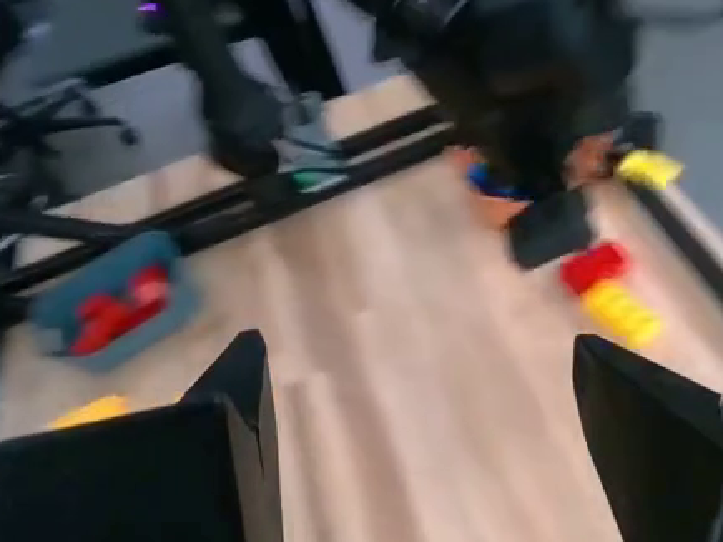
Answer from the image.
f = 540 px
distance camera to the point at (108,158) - 241.7 centimetres
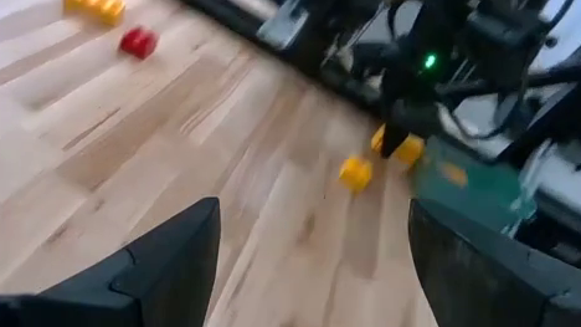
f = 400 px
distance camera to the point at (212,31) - 59.4 centimetres
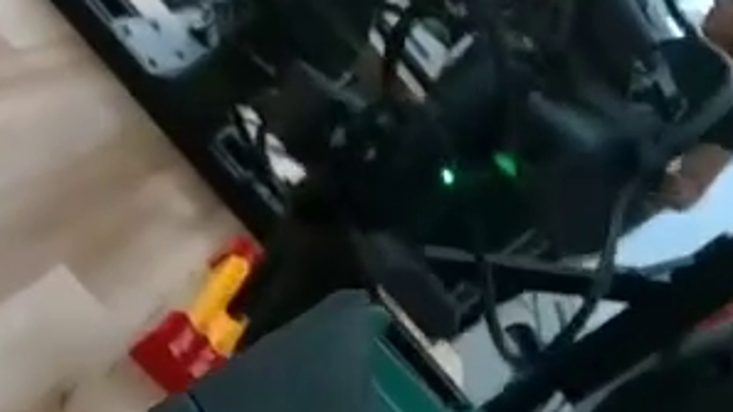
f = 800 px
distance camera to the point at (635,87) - 40.9 centimetres
